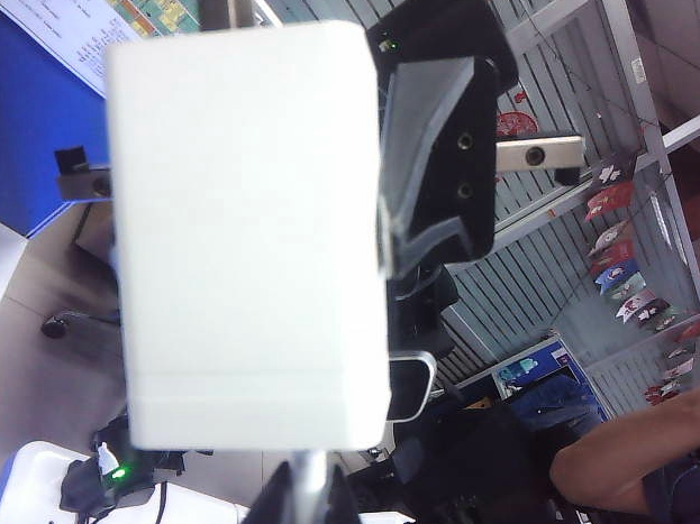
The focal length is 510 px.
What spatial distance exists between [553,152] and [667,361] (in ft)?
14.070

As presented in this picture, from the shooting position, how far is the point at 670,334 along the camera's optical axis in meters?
3.507

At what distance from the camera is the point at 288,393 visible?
0.089 meters

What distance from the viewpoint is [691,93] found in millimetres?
2942

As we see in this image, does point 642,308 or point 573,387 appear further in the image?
point 642,308

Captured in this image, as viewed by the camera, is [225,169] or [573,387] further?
[573,387]

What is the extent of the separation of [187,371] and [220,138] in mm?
41

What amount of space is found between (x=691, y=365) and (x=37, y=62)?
176.16 inches

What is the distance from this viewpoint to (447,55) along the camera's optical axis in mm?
224

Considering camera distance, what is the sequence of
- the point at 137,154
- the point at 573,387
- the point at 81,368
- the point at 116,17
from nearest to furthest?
the point at 137,154
the point at 116,17
the point at 81,368
the point at 573,387

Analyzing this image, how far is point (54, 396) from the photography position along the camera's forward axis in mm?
1460

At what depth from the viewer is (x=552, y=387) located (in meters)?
2.609

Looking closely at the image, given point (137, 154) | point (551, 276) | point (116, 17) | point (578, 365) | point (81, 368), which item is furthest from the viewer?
point (578, 365)

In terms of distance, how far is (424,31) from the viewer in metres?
0.228

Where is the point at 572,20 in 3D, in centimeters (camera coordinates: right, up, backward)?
(87.5, 95.0, -200.4)

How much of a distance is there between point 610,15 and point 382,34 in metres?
2.213

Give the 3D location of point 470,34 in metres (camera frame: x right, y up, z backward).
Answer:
(0.053, 0.100, -0.223)

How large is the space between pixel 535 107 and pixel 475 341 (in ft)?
5.047

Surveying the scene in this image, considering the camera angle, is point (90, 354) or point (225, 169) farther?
point (90, 354)

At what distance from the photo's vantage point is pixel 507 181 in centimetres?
247.2

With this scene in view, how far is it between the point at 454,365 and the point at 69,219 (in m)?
2.389

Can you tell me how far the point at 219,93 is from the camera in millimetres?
81

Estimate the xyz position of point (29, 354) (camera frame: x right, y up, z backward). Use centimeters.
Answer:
(-90.3, -26.0, -146.3)
